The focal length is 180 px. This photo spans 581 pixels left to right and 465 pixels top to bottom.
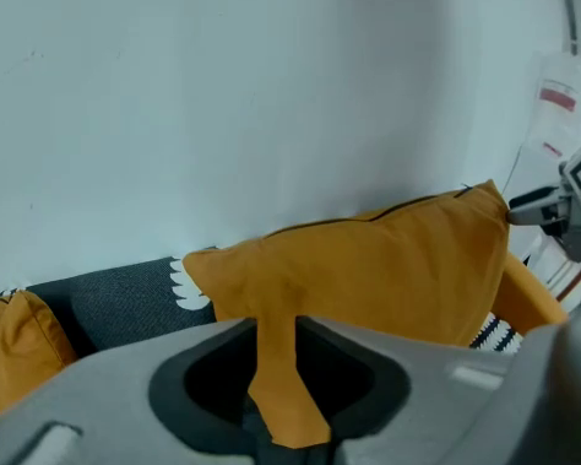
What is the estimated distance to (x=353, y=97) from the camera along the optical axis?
0.185 meters

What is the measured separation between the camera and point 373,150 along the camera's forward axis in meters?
0.238

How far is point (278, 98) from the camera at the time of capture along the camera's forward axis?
0.537 feet

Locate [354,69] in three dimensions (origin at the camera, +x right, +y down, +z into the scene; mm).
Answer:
(76, -185, 164)

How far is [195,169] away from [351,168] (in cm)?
20.0

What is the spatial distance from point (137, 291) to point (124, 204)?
111 mm

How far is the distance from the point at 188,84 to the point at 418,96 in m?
0.300

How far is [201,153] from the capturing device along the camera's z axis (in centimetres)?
17.0

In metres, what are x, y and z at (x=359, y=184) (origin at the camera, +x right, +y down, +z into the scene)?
(0.105, -0.072, 0.267)

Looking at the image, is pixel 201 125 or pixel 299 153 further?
pixel 299 153

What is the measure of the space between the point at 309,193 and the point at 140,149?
206mm

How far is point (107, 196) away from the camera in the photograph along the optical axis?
0.150m

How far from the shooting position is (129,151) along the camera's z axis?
0.138m

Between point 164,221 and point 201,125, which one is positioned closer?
point 201,125

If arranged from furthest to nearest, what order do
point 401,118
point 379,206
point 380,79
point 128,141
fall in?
point 379,206 > point 401,118 > point 380,79 > point 128,141

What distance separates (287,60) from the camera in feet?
0.465

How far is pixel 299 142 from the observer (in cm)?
20.0

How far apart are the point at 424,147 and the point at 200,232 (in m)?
0.383

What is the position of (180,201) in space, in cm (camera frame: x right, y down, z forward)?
(-12.6, -3.6, 19.0)

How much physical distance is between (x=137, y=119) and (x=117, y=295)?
214 mm

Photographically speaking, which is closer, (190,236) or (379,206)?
(190,236)

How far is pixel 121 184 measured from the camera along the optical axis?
15.1 centimetres

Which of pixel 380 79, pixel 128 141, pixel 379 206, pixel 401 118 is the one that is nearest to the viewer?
pixel 128 141
